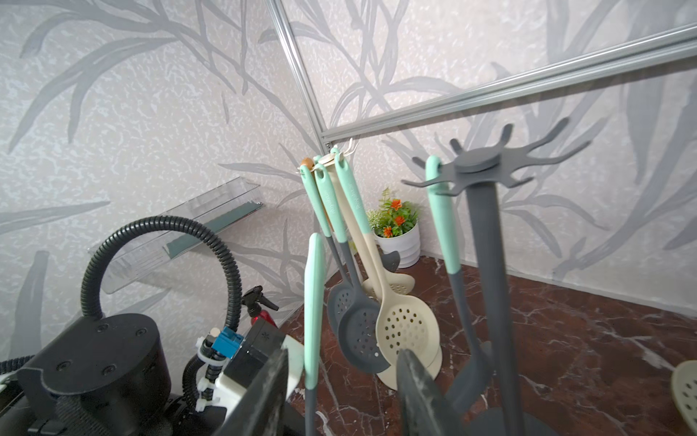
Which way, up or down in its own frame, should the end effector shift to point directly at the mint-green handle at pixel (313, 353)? Down.
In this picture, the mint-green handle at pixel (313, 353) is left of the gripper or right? Left.
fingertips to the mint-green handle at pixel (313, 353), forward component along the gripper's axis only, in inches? About 2.0 in.
